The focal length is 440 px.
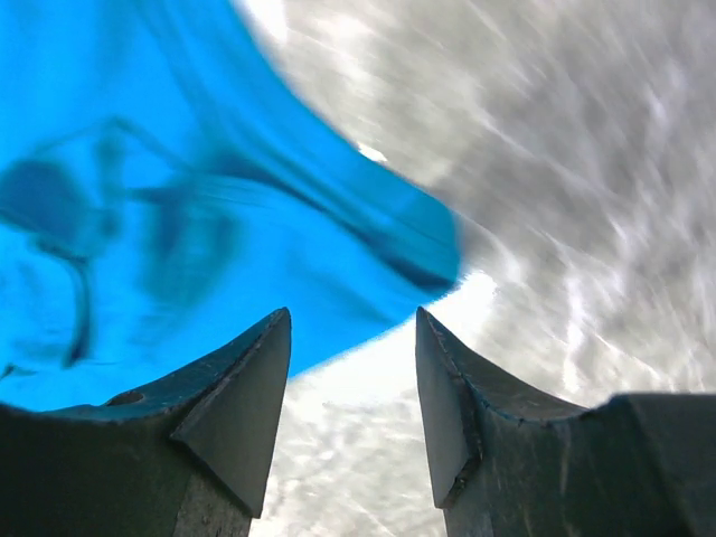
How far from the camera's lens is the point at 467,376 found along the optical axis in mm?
89

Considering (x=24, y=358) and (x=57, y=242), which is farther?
(x=24, y=358)

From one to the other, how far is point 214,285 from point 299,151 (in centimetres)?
8.2

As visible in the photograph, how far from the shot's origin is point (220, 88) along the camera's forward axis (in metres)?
0.18

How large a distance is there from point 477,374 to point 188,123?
6.38 inches

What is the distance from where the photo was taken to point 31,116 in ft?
0.69

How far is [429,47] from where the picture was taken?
153mm

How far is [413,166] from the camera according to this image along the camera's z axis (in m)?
0.17

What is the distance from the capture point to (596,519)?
0.04 metres

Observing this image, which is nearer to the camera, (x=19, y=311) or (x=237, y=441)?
(x=237, y=441)

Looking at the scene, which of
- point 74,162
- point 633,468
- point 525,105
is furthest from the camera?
point 74,162

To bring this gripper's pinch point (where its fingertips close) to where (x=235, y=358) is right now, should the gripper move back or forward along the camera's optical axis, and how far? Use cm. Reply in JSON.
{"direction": "back", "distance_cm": 4.9}

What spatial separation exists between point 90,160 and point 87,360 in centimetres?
12.9

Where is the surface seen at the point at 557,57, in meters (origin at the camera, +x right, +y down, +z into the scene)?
(0.063, -0.069, 0.143)

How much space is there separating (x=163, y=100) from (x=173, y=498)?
0.17m

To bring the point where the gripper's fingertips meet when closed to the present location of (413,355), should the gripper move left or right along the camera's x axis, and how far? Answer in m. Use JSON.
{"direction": "right", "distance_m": 0.027}

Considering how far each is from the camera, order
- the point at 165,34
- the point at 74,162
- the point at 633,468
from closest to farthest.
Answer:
the point at 633,468 < the point at 165,34 < the point at 74,162

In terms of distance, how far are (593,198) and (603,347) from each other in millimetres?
62

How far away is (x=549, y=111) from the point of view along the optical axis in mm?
150

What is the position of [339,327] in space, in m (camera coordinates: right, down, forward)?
(-0.013, 0.028, 0.205)

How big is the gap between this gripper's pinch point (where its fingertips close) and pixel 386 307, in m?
0.05

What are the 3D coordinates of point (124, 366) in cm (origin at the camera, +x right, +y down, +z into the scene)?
(-14.4, 5.9, 25.9)

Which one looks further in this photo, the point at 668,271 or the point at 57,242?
the point at 57,242

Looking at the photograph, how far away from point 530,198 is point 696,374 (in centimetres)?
9.5

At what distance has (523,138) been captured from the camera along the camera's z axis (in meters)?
0.15

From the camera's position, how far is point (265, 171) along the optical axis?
0.606 feet

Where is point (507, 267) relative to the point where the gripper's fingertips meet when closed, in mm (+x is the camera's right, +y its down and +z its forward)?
(61, -18, 26)
